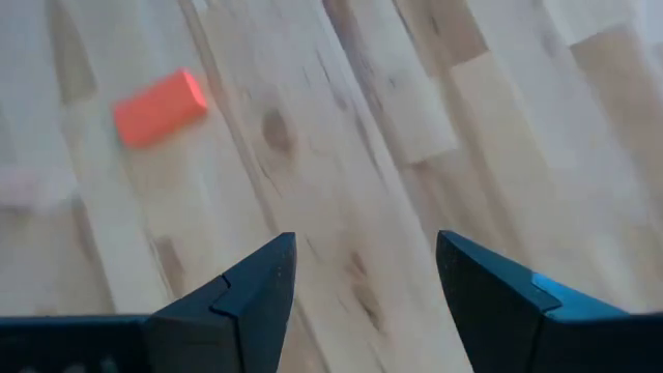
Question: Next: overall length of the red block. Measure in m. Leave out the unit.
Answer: 0.065

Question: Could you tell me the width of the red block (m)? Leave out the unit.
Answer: 0.035

